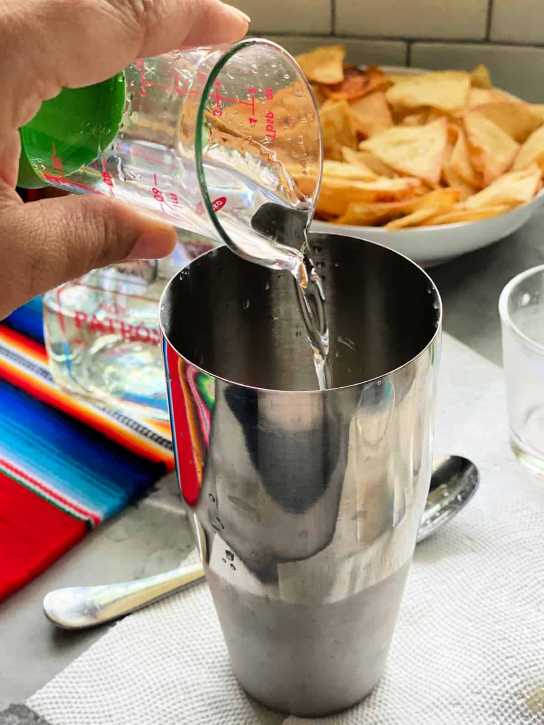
1. How far does the glass measuring cup lie from the point of view of this shot?
Options: 768 millimetres | 377 millimetres | 1566 millimetres | 185 millimetres
377 millimetres
2. the glass measuring cup broader than 90 millimetres
Options: No | Yes
No
3. The glass measuring cup — how long is it?
Options: 89 millimetres | 195 millimetres
89 millimetres
